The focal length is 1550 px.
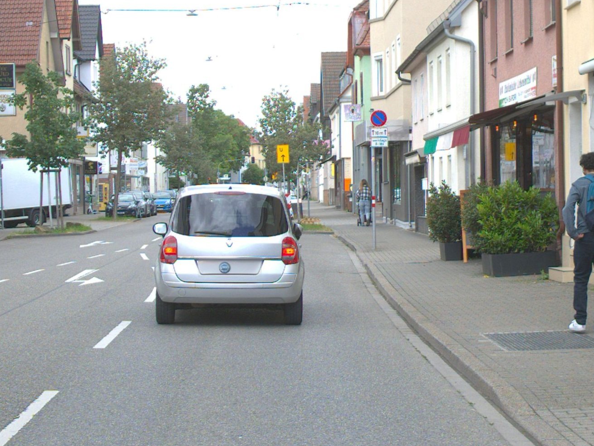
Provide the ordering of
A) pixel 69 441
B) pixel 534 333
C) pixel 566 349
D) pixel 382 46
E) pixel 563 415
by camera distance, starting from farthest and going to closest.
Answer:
pixel 382 46 > pixel 534 333 > pixel 566 349 > pixel 563 415 > pixel 69 441

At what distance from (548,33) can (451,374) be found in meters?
13.6

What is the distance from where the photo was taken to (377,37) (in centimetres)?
7377

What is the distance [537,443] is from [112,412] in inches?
116

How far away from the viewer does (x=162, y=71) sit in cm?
7931

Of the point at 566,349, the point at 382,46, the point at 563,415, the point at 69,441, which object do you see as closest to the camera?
the point at 69,441

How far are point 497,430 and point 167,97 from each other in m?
69.0

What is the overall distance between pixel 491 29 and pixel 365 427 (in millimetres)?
27035

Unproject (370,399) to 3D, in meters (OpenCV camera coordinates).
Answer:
(0.54, 1.28, 11.40)

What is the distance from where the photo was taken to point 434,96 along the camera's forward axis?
46.3 meters

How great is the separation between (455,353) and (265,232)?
3097 mm

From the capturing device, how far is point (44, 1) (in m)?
76.3

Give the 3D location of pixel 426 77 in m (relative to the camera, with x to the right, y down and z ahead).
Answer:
(4.04, -4.52, 48.66)

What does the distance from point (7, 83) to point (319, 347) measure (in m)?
48.2

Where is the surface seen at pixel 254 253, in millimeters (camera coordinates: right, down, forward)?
(-448, 319, 16500)

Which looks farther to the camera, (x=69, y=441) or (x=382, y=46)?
(x=382, y=46)

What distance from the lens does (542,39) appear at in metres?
26.7

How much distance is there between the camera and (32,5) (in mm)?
75907

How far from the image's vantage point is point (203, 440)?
373 inches

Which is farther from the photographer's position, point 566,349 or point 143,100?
point 143,100

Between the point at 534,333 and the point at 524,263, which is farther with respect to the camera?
the point at 524,263

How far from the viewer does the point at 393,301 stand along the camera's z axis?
21.4 m

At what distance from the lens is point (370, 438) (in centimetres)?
970
